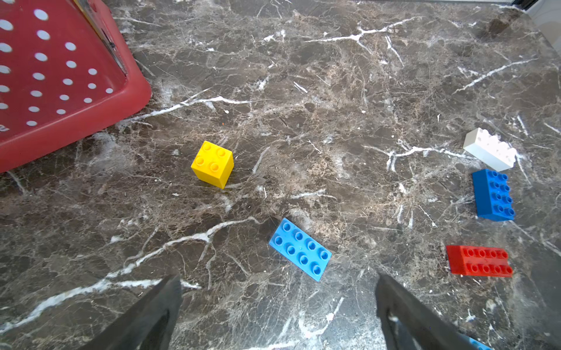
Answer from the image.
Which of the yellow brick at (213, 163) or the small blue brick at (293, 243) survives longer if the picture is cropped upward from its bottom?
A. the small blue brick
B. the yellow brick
B.

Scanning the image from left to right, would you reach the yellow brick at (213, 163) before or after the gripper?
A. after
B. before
B.

